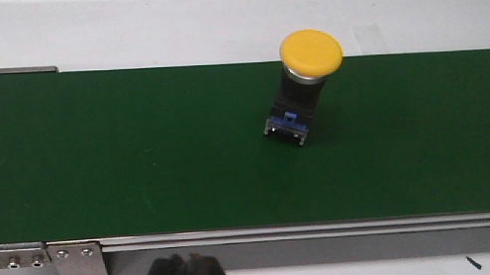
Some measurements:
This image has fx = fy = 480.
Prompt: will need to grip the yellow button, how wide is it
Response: 1.5 inches.

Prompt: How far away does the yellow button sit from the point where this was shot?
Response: 11.7 inches.

